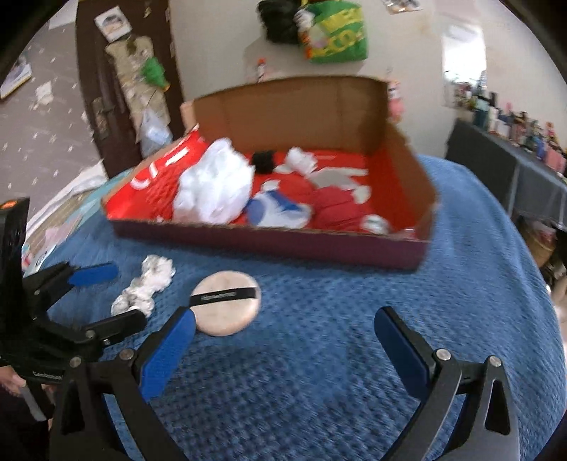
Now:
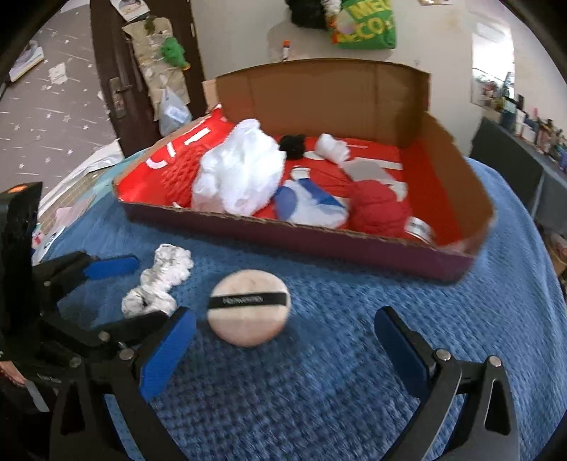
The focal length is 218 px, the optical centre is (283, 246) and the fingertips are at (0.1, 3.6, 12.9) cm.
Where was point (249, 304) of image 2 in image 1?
[224, 299]
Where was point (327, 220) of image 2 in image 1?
[291, 224]
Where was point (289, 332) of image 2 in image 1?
[260, 321]
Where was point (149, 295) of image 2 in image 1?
[131, 298]
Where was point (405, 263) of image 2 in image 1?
[364, 255]
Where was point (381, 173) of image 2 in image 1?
[345, 180]
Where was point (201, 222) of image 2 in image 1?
[180, 233]
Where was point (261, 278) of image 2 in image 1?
[234, 277]
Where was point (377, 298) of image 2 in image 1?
[340, 288]
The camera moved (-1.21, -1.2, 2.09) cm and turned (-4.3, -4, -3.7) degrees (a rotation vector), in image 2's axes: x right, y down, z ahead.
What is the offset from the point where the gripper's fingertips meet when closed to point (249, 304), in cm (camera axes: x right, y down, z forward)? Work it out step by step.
Same point in image 1: (224, 299)
Lens distortion: small
With the camera's turn undone = (224, 299) rotated by (4.3, 4, 3.7) degrees = (238, 278)
Parallax in y = 278 - 304 = -26 px
Pixels from centre = 278 - 246 = 32 px
Depth = (focal length * move down - pixels from centre * move ahead) / parallax = (218 * (-1.2) - 32 * 2.09) / (-26) = (-261.6 - 66.88) / (-26) = -328.48 / (-26) = 12.6 cm
Right of the camera = (x - centre x) * depth / focal length = (249 - 283) * 12.6 / 218 = -2.0 cm
Down from the camera = (y - centre y) * depth / focal length = (304 - 246) * 12.6 / 218 = 3.4 cm
From the fingertips = (right, down, depth) - fingertips = (-2.0, 3.4, 12.6) - (0.1, 3.6, 12.9) = (-2.1, -0.2, -0.3) cm
Between the fingers? maybe
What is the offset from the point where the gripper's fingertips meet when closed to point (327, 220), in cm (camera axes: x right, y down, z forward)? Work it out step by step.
Same point in image 1: (291, 224)
Lens distortion: small
With the camera's turn undone = (291, 224) rotated by (4.3, 4, 3.7) degrees = (308, 208)
Parallax in x = 308 - 327 = -19 px
Pixels from centre = 308 - 283 = 25 px
Depth = (focal length * move right - pixels from centre * move ahead) / parallax = (218 * (-1.21) - 25 * 2.09) / (-19) = (-263.78 - 52.25) / (-19) = -316.03 / (-19) = 16.6 cm
Right of the camera = (x - centre x) * depth / focal length = (327 - 283) * 16.6 / 218 = 3.4 cm
Down from the camera = (y - centre y) * depth / focal length = (220 - 246) * 16.6 / 218 = -2.0 cm
From the fingertips = (right, down, depth) - fingertips = (3.4, -2.0, 16.6) - (0.1, 3.6, 12.9) = (3.3, -5.6, 3.7) cm
Between the fingers? no
